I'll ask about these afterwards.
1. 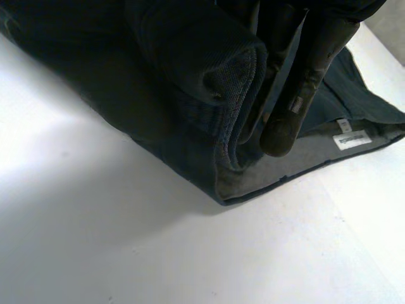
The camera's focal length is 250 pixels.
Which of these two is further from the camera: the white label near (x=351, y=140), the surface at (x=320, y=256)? the white label near (x=351, y=140)
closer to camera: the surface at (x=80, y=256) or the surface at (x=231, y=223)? the surface at (x=80, y=256)
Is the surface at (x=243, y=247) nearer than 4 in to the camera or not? nope
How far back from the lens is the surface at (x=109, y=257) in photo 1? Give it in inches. 4.8 in
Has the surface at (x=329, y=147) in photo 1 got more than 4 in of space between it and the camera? yep
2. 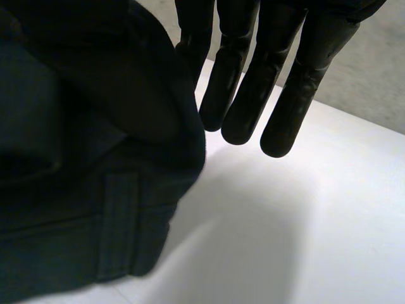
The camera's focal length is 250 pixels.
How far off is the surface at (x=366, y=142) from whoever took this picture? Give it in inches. 15.2 in
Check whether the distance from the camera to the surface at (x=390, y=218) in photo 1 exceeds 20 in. nope
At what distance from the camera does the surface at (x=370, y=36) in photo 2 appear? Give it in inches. 18.0 in
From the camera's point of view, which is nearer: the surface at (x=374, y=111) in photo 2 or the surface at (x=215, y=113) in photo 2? the surface at (x=215, y=113) in photo 2
